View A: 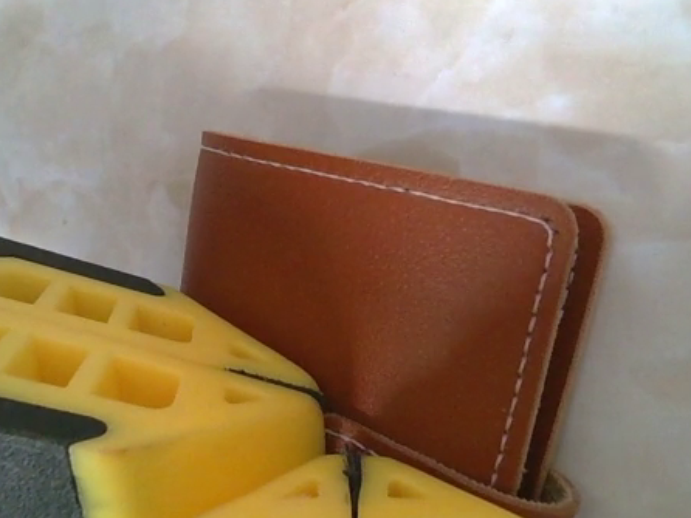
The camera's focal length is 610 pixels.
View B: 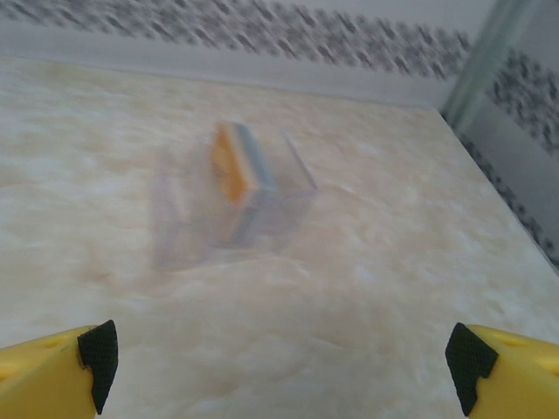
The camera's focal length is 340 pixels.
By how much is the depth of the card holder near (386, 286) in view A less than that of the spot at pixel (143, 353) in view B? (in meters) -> 0.115 metres.
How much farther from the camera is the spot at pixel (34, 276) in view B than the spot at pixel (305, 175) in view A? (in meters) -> 0.132 metres.
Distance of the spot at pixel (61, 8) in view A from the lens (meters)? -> 0.172 metres.
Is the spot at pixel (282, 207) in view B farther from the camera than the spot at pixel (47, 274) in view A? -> Yes.
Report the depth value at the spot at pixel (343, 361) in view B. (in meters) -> 0.223 metres.
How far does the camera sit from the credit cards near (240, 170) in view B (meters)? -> 0.240 metres.
